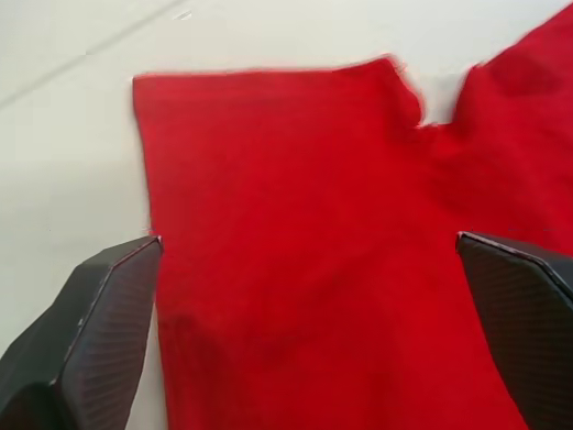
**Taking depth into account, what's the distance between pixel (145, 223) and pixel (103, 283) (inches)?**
Around 3.5 inches

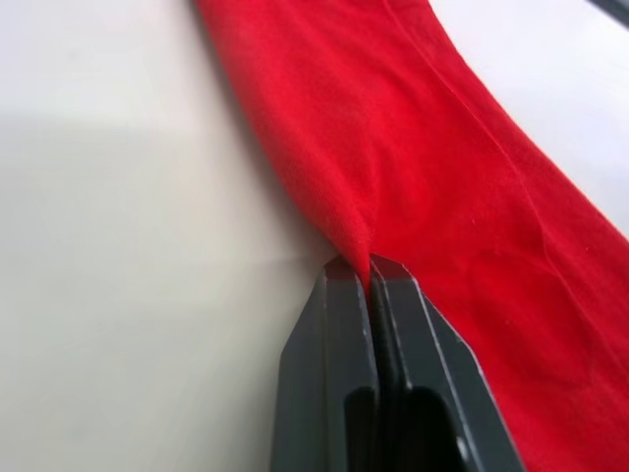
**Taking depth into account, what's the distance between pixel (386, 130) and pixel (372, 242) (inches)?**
Around 1.9 inches

